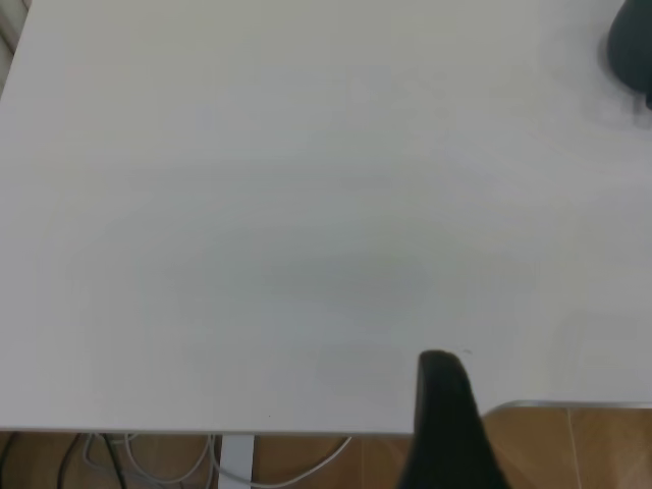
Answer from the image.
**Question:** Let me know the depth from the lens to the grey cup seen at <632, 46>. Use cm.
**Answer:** 53.7

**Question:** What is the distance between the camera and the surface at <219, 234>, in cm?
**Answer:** 51.6

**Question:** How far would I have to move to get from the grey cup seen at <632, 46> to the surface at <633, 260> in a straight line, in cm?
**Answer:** 18.8

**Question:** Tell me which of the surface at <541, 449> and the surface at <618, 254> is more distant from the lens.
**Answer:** surface at <541, 449>

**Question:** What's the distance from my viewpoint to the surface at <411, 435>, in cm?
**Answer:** 9.4

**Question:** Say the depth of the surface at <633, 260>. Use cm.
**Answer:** 49.6

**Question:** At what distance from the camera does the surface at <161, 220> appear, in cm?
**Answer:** 52.3

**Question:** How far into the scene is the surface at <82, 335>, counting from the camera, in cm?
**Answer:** 48.2

